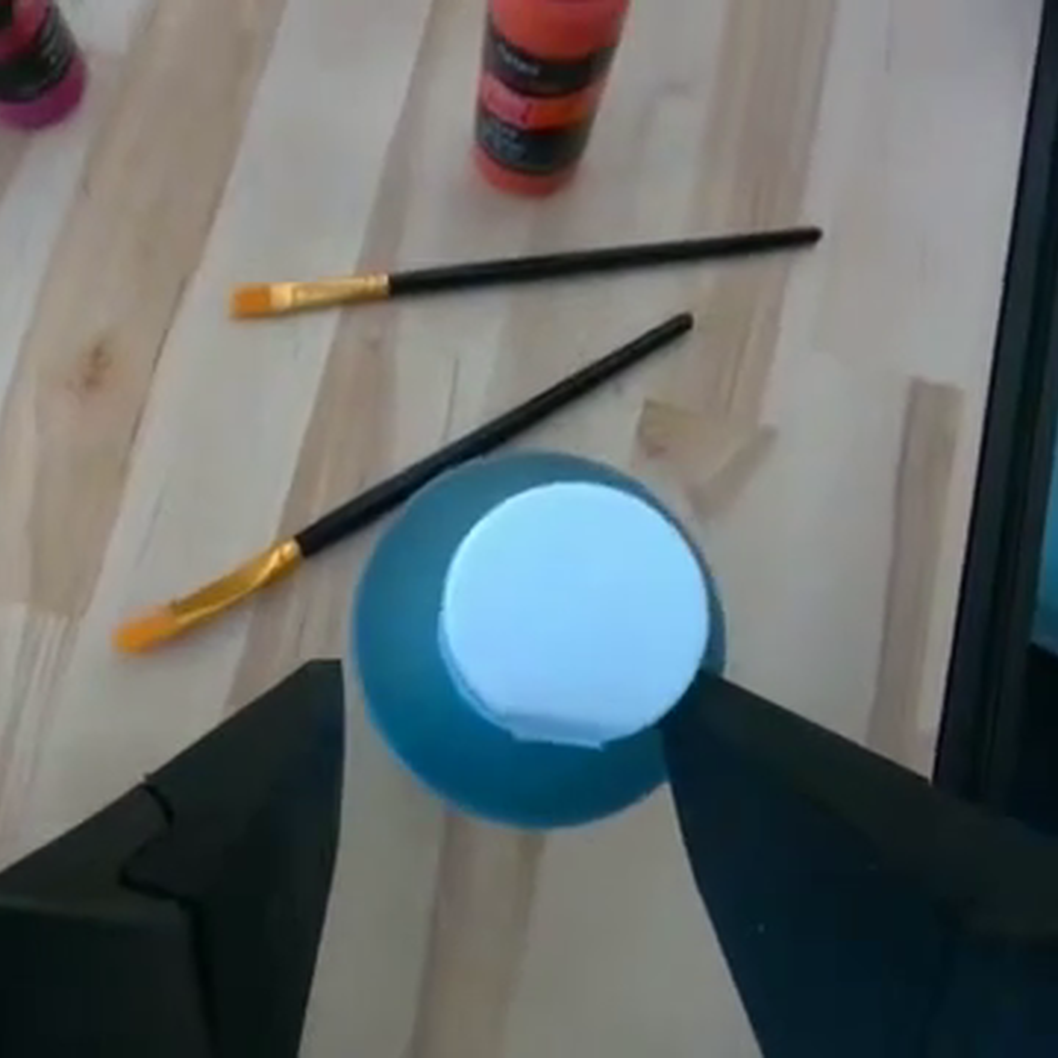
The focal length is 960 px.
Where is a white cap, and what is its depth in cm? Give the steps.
Position in the image: (577, 606)
Opposite edges: (442, 614), (709, 614)
Apparent size = 709 - 442 = 267 px
Real size ≈ 2.8 cm
Distance = focal length * real size / apparent size = 960 * 2.8 / 267 = 10.1 cm
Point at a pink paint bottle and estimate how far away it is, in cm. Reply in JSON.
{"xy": [10, 42], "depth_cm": 25.2}
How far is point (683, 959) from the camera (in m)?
0.238
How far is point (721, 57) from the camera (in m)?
0.293
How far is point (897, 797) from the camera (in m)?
0.073
